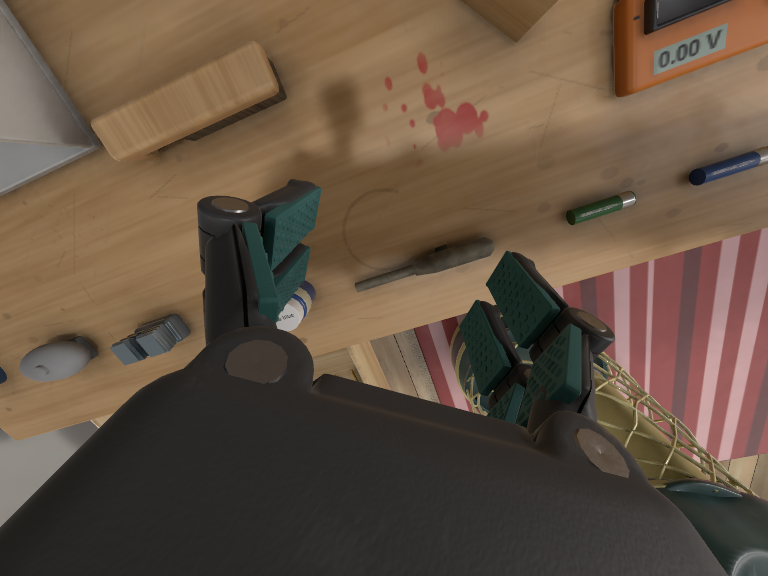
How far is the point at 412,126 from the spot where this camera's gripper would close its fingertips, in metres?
0.156

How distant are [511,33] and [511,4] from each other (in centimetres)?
2.6

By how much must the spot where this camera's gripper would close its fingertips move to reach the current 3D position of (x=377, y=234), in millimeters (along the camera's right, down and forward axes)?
(-13, -44, 127)

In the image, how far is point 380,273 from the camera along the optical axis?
10.70 inches

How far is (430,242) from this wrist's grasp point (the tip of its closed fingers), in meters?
0.140

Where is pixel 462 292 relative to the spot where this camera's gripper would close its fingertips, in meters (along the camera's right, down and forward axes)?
(0.074, 0.011, 0.149)

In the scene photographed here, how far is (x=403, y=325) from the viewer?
295 millimetres

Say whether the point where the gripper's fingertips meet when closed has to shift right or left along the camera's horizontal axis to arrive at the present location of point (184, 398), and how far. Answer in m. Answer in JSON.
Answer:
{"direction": "left", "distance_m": 0.029}

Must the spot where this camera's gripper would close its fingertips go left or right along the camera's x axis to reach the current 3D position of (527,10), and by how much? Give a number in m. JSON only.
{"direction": "right", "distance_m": 0.081}

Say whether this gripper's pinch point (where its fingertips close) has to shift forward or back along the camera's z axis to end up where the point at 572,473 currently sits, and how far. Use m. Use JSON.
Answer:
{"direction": "back", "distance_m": 0.091}

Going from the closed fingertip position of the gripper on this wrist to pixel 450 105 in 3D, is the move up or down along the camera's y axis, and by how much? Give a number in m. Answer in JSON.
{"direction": "up", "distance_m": 0.138}

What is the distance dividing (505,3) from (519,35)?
0.026m

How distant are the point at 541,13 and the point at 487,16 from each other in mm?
43

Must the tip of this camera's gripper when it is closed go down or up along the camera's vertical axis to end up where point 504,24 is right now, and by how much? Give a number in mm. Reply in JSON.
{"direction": "up", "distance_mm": 175}

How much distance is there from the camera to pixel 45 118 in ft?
0.647

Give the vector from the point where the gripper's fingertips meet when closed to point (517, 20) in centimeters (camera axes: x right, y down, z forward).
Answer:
(8.0, -16.8, 4.7)

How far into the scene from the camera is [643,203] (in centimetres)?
23.9

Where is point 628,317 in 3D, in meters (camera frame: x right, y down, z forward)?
(1.061, 0.128, 1.169)

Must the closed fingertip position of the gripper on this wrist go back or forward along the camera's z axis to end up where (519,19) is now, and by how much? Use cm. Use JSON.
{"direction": "forward", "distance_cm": 4.6}

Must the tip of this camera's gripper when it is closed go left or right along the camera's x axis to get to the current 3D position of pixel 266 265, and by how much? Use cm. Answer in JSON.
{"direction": "left", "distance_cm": 3.3}
